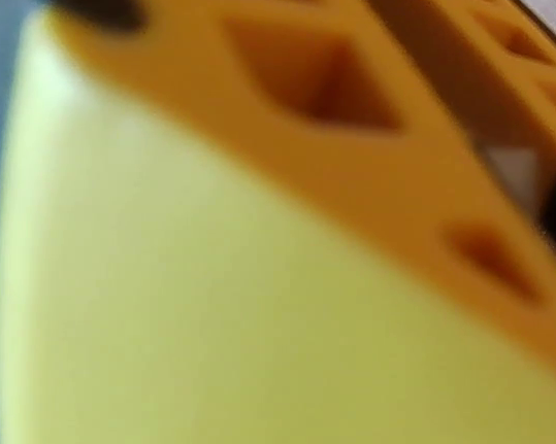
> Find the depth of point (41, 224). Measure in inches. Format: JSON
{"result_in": 1.3}
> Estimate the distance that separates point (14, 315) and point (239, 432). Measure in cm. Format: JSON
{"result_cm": 1.4}
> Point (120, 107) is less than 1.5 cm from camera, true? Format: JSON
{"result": false}
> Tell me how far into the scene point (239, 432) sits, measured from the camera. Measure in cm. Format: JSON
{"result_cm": 3.5}
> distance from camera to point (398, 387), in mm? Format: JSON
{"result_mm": 32}
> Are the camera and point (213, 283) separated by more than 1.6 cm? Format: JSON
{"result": true}
